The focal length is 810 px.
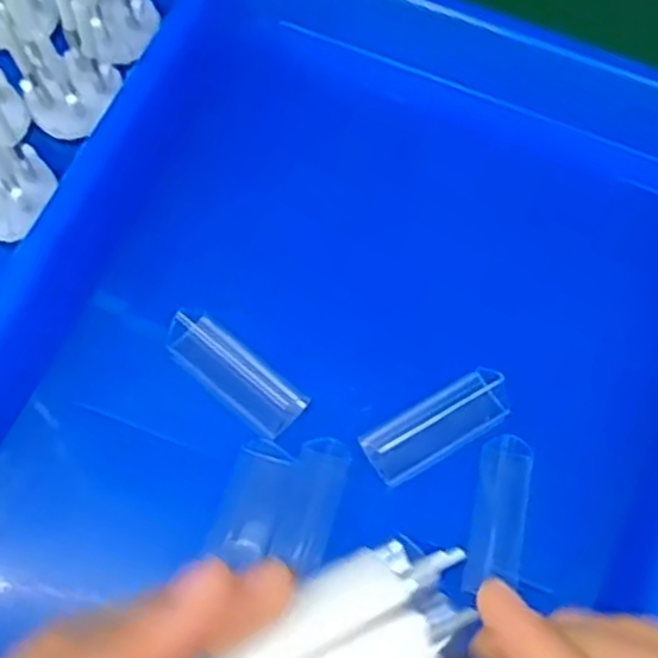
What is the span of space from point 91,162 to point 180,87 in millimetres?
48

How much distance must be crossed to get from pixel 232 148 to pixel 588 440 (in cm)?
18.2

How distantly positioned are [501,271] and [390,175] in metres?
0.063

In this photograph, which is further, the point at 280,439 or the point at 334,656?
the point at 280,439

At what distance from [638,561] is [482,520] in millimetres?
54

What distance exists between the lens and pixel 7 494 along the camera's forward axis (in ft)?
0.946

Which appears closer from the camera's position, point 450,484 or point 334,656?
point 334,656

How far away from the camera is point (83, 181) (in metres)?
0.317

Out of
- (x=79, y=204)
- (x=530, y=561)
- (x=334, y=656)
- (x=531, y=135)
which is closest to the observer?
(x=334, y=656)

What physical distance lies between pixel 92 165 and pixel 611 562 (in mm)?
234

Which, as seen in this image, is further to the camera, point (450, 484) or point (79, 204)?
point (79, 204)

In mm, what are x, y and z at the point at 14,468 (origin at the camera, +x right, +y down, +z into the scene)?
(-111, 51, 291)

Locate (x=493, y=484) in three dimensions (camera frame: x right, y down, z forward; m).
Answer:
(0.059, 0.056, 0.283)

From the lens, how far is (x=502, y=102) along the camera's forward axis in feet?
1.169

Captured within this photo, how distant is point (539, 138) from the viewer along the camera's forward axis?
0.352m

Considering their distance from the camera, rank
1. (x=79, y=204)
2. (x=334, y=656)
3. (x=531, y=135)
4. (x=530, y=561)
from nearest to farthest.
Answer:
(x=334, y=656) < (x=530, y=561) < (x=79, y=204) < (x=531, y=135)

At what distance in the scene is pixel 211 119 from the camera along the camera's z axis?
13.52 inches

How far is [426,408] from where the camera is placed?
0.968 feet

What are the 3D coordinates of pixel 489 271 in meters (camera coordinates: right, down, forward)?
(0.067, -0.022, 0.339)

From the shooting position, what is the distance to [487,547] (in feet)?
0.893

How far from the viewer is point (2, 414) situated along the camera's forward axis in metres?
0.288

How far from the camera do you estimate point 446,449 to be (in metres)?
0.291
